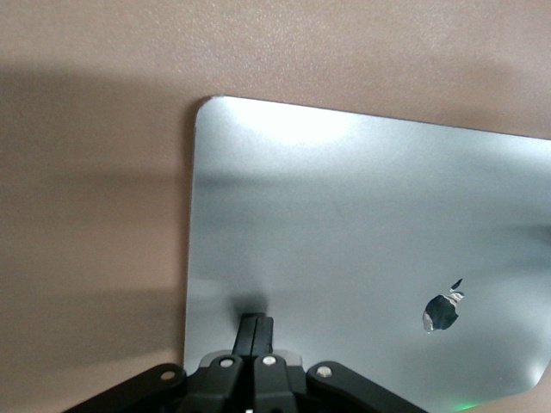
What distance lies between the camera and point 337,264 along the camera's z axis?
166 mm

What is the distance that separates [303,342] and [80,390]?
0.11m

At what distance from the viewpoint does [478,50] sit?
0.505 ft

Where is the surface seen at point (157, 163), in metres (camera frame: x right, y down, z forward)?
(-0.045, -0.018, 0.125)

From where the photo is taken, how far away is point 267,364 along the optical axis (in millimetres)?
116

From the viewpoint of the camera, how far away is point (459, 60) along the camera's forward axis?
152mm

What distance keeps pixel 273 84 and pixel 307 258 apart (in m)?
0.08

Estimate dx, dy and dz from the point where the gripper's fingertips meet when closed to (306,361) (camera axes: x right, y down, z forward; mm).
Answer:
(26, 22, 19)

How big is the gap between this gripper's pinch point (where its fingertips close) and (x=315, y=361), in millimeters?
45

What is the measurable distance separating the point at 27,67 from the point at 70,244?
0.201 ft

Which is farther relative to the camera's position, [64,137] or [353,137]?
[353,137]

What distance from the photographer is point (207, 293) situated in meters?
0.15

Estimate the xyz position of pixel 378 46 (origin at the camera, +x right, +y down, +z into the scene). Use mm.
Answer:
(41, -68, 137)

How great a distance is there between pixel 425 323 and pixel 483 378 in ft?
0.35

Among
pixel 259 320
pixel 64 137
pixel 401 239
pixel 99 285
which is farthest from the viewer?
pixel 401 239

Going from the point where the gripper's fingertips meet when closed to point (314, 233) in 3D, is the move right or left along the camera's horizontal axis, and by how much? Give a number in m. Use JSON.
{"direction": "right", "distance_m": 0.027}

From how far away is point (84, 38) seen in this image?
0.10 meters

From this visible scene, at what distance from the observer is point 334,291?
0.17m

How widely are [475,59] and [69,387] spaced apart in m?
0.24

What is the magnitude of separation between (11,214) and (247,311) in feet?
0.33

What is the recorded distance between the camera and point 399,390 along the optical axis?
225 millimetres

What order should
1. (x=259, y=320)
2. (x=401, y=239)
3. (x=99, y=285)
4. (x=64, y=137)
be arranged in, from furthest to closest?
(x=401, y=239), (x=259, y=320), (x=99, y=285), (x=64, y=137)

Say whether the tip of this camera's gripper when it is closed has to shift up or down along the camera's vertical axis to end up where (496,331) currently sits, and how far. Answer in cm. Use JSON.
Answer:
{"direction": "down", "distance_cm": 2.7}

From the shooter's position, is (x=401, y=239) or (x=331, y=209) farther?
(x=401, y=239)

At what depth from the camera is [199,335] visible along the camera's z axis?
15.4 centimetres

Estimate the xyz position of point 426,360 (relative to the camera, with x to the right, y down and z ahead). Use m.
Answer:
(0.100, 0.102, 0.224)

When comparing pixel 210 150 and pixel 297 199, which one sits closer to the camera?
pixel 210 150
